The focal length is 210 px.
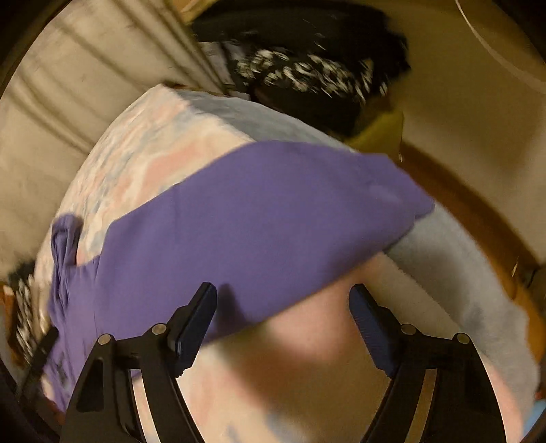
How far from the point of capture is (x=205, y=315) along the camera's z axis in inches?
3.32

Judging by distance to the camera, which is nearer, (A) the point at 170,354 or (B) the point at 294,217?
(A) the point at 170,354

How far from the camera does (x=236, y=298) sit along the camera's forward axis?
0.329 ft

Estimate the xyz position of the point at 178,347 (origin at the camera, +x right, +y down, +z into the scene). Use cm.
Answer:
(-3.5, 4.2, 5.9)

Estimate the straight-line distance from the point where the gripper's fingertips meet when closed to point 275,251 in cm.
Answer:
3.6

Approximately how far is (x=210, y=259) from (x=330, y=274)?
65mm

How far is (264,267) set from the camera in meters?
0.102

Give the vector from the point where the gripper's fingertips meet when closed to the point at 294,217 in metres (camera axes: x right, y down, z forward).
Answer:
(0.009, -0.043, -0.020)

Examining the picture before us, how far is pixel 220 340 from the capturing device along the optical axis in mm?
103

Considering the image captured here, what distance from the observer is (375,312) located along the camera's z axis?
0.073 m

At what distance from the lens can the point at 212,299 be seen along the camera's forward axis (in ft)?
0.301

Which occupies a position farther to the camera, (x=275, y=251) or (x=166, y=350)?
(x=275, y=251)

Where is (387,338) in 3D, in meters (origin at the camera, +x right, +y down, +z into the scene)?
(0.040, 0.039, 0.060)

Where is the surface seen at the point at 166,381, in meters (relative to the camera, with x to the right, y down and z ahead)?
(-0.032, 0.045, 0.043)

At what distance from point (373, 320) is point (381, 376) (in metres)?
0.041

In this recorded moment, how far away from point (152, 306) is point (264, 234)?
0.293 ft

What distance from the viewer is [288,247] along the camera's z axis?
104mm

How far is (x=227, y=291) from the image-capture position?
0.103 m

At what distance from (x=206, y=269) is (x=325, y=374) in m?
0.085

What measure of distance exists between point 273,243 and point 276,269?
0.044ft

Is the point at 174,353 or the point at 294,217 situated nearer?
the point at 174,353

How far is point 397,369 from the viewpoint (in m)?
0.048

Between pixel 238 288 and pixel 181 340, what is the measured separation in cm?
4.4
